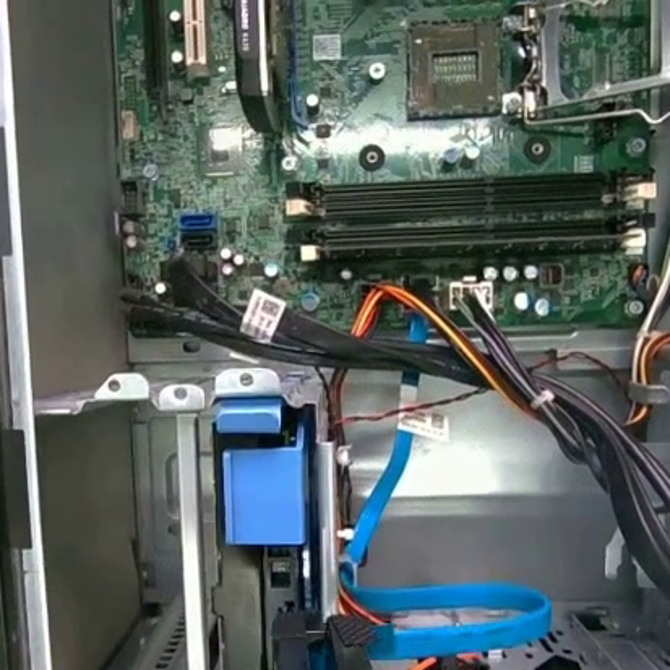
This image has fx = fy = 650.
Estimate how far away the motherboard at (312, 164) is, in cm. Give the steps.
Physical size ≈ 24.6 cm
Endpoints: (120, 164), (649, 164)
Apparent size = 649 - 120 = 529 px
Depth = focal length * physical size / apparent size = 650 * 24.6 / 529 = 30.2 cm
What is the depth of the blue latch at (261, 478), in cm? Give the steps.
Physical size ≈ 4.0 cm
Endpoints: (261, 398), (261, 544)
Apparent size = 544 - 398 = 146 px
Depth = focal length * physical size / apparent size = 650 * 4.0 / 146 = 17.8 cm
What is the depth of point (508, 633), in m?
0.172
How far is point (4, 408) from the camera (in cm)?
16.7
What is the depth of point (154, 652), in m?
0.274
